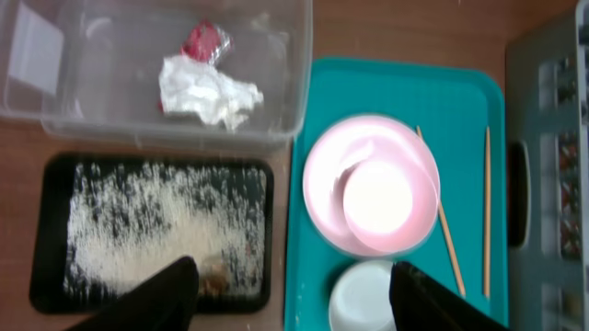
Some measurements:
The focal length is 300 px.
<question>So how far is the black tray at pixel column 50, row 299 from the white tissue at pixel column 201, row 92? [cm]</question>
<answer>approx. 31.5 cm</answer>
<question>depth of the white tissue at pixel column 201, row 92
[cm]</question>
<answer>approx. 36.4 cm</answer>
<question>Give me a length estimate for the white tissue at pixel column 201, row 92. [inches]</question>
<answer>approx. 4.7 in</answer>
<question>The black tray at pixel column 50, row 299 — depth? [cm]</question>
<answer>approx. 36.3 cm</answer>
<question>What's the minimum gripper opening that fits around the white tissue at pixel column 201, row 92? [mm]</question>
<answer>approx. 68 mm</answer>
